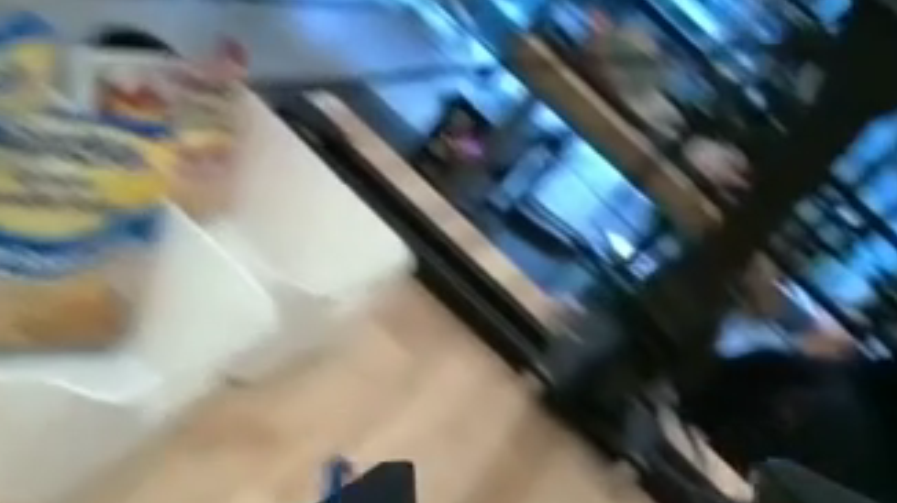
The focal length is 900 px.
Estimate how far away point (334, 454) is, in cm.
53.0
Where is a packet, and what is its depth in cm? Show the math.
Location: (20, 207)
Endpoints: (3, 350), (32, 113)
Size in the image = √((32 − 3)² + (350 − 113)²) = 239 px
Actual size ≈ 10.6 cm
Distance from the camera = focal length × actual size / size in the image = 900 × 10.6 / 239 = 39.9 cm
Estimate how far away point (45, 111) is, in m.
0.393
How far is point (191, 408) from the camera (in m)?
0.461
